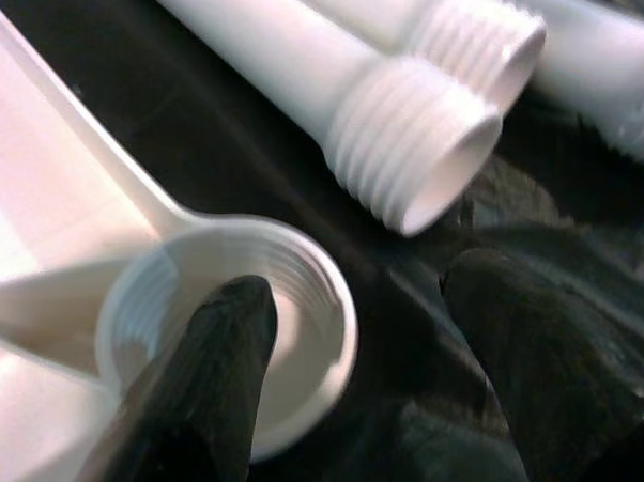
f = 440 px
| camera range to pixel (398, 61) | 12.5cm |
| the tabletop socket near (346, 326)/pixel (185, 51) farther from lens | pixel (185, 51) |
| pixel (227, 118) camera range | 16.4cm |
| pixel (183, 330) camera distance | 7.2cm |
